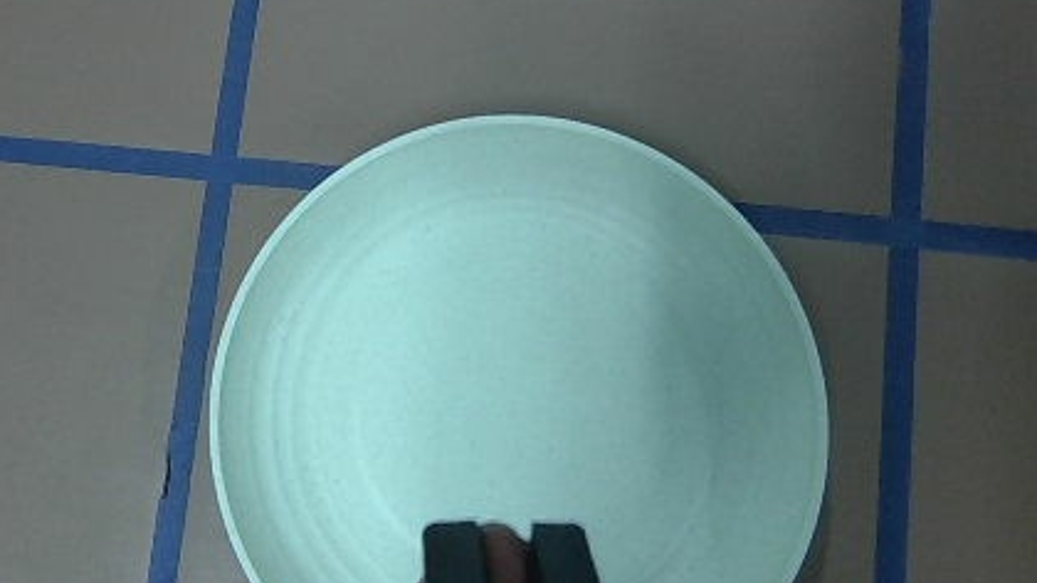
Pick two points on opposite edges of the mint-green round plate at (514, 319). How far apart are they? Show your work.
Physical span ≈ 19.9 cm
Edge pixels: (213, 390), (823, 386)
Apparent span = √((823 - 213)² + (390 - 386)²) = 610 px
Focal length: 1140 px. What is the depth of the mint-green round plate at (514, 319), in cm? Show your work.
Depth = focal length × physical span / apparent span = 1140 × 19.9 / 610 = 37.2 cm
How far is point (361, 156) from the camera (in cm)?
38.8
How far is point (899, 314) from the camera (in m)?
0.39
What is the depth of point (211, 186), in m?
0.42
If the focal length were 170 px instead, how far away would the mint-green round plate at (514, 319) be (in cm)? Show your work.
Depth = focal length × physical span / apparent span = 170 × 19.9 / 610 = 5.5 cm
